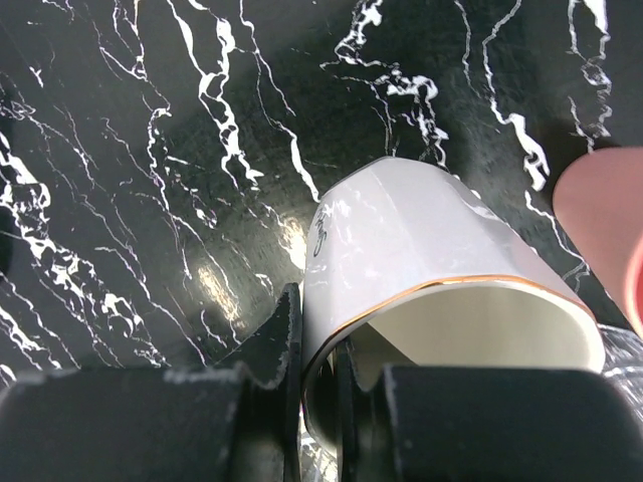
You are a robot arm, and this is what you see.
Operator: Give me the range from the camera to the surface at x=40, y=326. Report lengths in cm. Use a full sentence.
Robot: Measured from the camera, the surface at x=40, y=326 is 39.2 cm away.
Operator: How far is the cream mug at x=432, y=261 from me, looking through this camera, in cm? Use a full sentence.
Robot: The camera sees the cream mug at x=432, y=261 at a depth of 9.5 cm.
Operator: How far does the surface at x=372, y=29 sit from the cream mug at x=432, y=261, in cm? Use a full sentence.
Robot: Measured point to point, the cream mug at x=432, y=261 and the surface at x=372, y=29 are 20.5 cm apart.
